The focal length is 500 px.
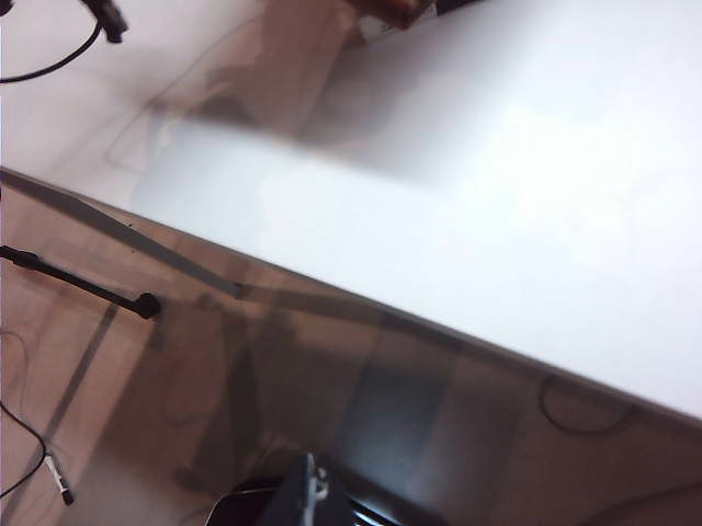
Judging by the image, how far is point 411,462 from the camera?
0.984 metres

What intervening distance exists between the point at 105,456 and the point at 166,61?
43.87 inches

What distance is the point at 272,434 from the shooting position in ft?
3.598

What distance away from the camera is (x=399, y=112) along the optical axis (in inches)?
13.18

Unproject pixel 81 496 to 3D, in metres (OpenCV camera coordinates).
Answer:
(-0.663, 0.567, 1.202)

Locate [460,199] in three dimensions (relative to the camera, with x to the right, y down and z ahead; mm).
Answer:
(62, -37, 300)

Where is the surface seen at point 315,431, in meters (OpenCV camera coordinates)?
(-0.090, 0.364, 1.069)

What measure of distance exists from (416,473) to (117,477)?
0.721 m

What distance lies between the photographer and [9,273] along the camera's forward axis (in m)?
1.533

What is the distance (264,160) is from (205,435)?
96.3 centimetres

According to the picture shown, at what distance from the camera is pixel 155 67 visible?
42.9cm

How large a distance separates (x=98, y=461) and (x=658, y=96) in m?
1.362

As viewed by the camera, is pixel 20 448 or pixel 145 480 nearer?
pixel 145 480

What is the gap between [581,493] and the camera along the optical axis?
2.873 feet

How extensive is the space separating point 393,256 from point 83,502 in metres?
1.262

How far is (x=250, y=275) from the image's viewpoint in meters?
1.246

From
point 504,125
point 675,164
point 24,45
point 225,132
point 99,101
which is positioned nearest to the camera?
point 675,164

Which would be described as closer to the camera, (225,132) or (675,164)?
(675,164)

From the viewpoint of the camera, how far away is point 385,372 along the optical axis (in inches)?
41.69

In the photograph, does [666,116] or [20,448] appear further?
[20,448]

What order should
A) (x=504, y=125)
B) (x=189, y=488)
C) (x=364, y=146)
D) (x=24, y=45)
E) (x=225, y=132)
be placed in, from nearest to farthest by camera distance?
1. (x=504, y=125)
2. (x=364, y=146)
3. (x=225, y=132)
4. (x=24, y=45)
5. (x=189, y=488)

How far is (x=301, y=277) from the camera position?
32.1 cm

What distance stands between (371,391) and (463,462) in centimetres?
22.8
